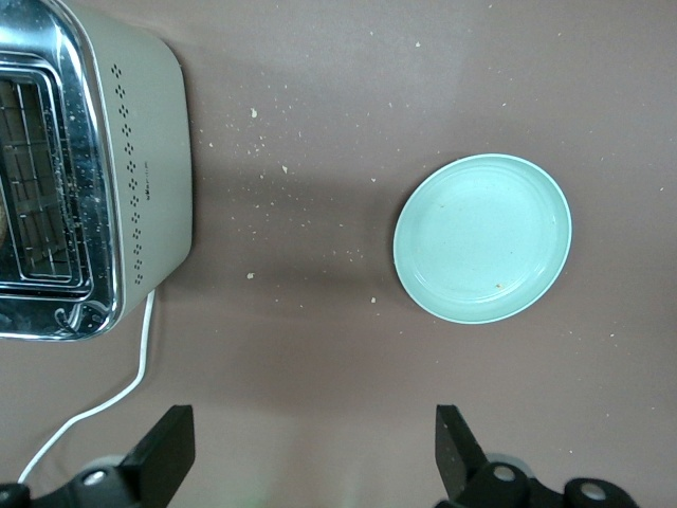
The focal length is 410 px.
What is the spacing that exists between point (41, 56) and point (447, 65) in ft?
1.13

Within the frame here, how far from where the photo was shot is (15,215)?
290 millimetres

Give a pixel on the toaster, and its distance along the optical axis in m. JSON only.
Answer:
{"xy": [96, 180], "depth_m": 0.274}

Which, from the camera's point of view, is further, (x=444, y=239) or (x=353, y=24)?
(x=444, y=239)

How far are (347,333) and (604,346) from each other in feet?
1.10

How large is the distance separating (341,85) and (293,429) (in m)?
0.45

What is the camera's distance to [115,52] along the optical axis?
0.29 m

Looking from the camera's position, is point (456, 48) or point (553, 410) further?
point (553, 410)

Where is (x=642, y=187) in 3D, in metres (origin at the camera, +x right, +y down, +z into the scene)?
(0.340, -0.080, 0.460)

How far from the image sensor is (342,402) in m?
0.56

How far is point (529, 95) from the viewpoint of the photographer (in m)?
0.43

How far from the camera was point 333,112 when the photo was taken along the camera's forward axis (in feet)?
1.42

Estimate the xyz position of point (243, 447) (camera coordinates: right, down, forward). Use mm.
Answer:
(-142, 272, 587)

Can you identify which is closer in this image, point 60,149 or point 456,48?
point 60,149

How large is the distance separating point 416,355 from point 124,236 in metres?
0.38

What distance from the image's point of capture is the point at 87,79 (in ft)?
0.84

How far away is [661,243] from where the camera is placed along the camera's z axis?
0.48m

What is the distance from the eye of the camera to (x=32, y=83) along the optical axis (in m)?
0.26
